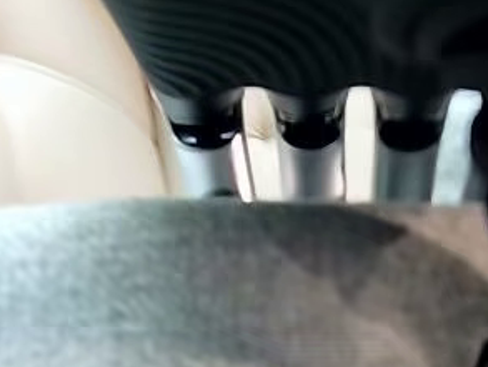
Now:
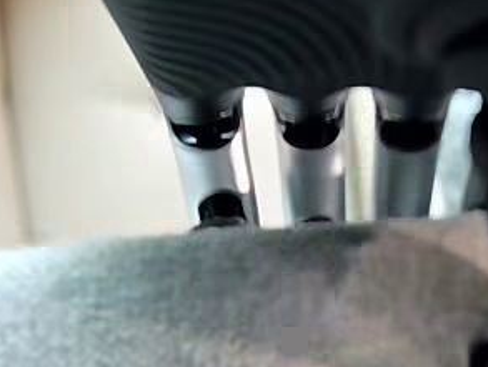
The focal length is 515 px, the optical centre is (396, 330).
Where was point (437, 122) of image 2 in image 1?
on the gripper
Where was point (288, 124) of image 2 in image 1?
on the gripper
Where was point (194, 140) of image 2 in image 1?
on the gripper
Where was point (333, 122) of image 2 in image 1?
on the gripper
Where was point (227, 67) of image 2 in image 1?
on the gripper
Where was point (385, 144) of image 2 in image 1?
on the gripper
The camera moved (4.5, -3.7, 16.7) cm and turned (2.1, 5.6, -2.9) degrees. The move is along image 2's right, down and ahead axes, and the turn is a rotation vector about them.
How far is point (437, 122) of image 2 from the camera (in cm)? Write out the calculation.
In image 1: it moves with the camera, so can't triangulate
Depth by eye ≈ 10.9 cm
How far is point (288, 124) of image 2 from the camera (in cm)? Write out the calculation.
In image 1: it moves with the camera, so can't triangulate
Depth by eye ≈ 11.8 cm
